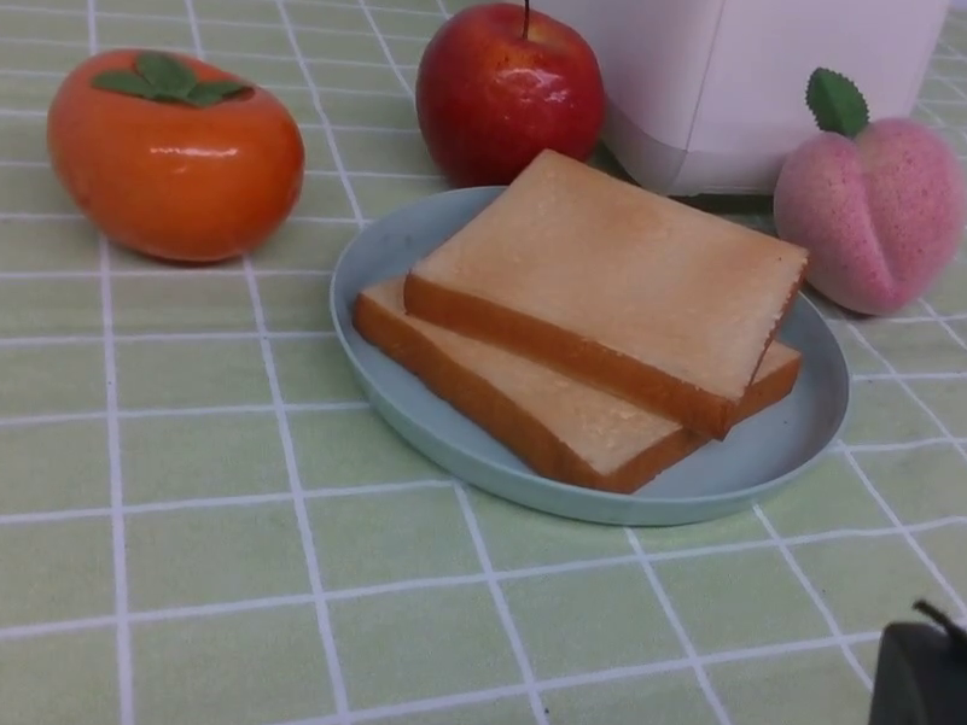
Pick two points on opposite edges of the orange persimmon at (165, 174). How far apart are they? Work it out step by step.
Actual size ≈ 7.3 cm
Edges: (136, 251), (208, 64)
Apparent size = sqrt((208 - 136)^2 + (251 - 64)^2) = 200 px
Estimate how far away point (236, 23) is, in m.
0.568
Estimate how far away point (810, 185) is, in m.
0.434
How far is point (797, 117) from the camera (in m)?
0.465
